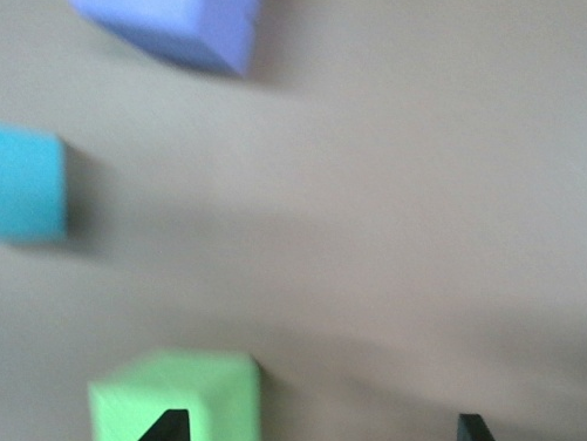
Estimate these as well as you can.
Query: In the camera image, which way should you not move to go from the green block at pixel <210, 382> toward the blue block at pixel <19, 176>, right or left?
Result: Right.
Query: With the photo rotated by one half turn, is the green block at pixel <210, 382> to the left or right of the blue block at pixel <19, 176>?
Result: Left.
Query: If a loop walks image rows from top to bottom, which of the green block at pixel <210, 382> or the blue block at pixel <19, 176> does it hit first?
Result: The blue block.
